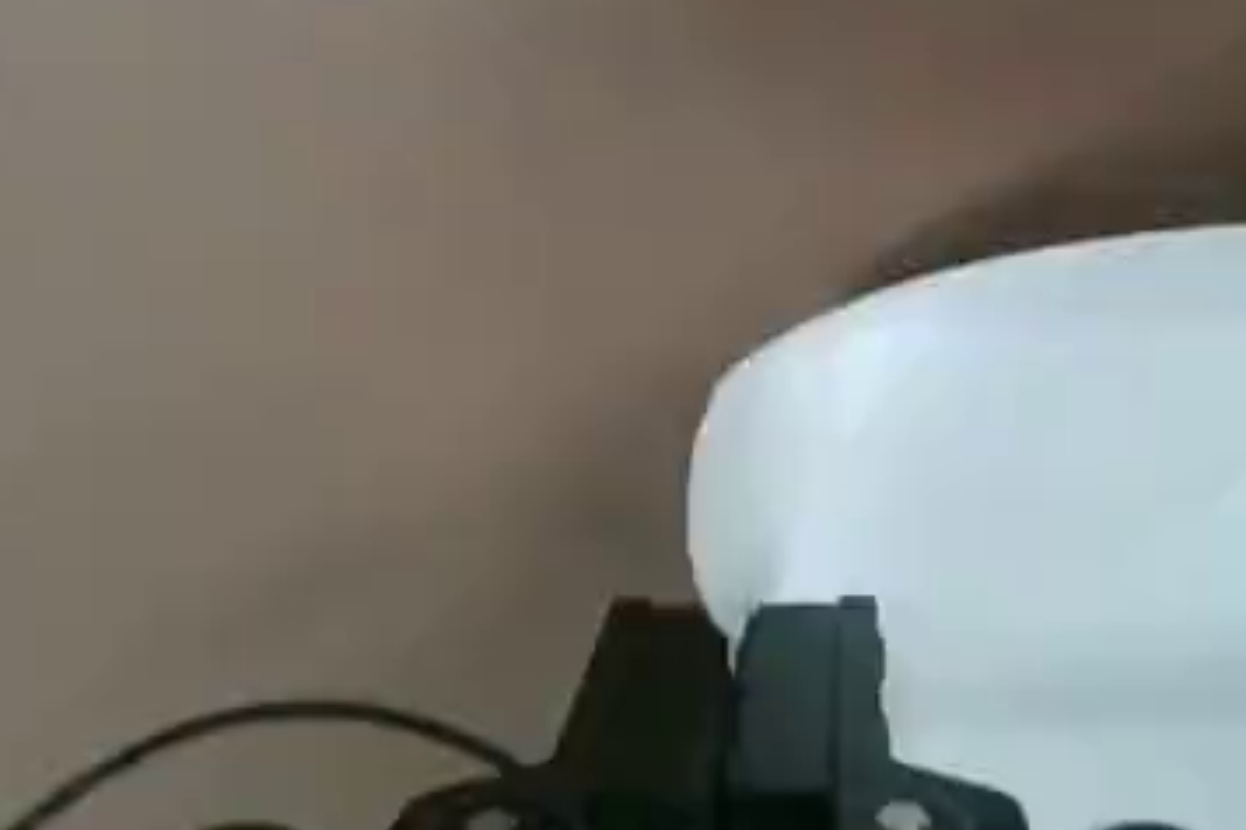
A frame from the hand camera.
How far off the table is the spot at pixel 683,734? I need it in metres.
Approx. 0.071 m.
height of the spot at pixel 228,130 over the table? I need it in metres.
Approx. 0.000 m.
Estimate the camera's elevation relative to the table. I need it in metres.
Approx. 0.160 m.
